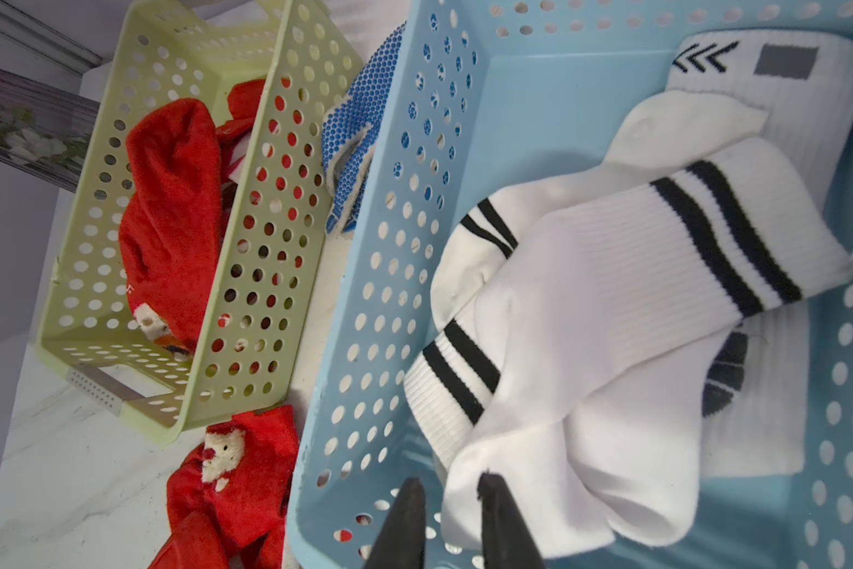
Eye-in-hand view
Q1. Please say distance from gripper finger tip until the white sock located at (793, 72).
(A) 109 mm
(B) 52 mm
(C) 228 mm
(D) 25 mm
A1. C

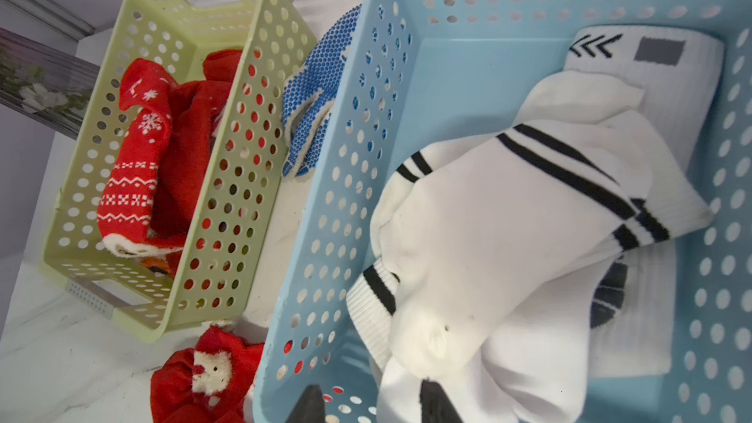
Q2. Please say distance from gripper finger tip until the green basket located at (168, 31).
(A) 279 mm
(B) 446 mm
A2. B

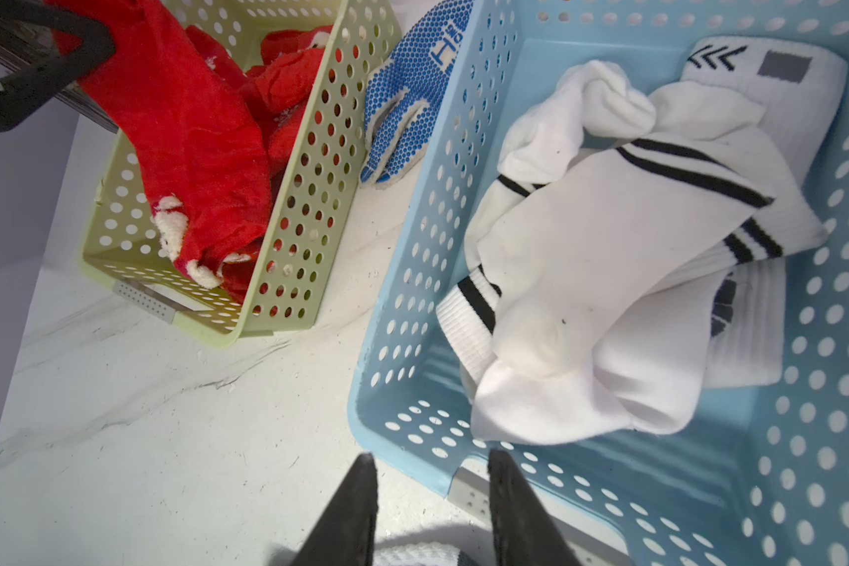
Q3. Please say distance from gripper finger tip until the blue dotted glove.
(A) 285 mm
(B) 144 mm
A3. A

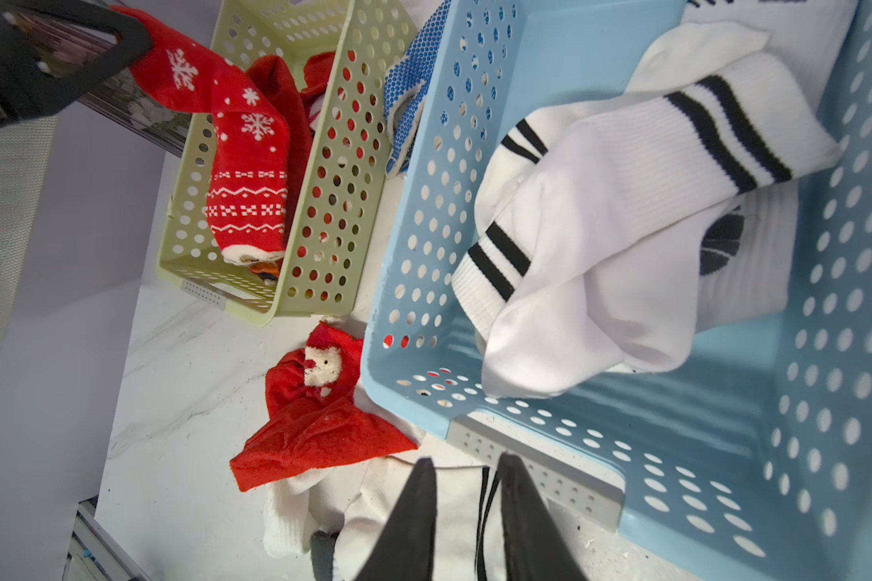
Q4. Please say distance from gripper finger tip until the blue basket located at (752, 447).
(A) 305 mm
(B) 171 mm
A4. B

